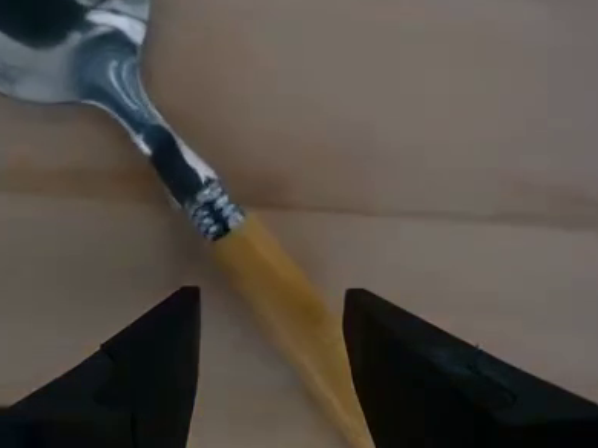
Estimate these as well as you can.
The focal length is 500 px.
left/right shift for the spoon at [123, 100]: Left: 3.0 cm
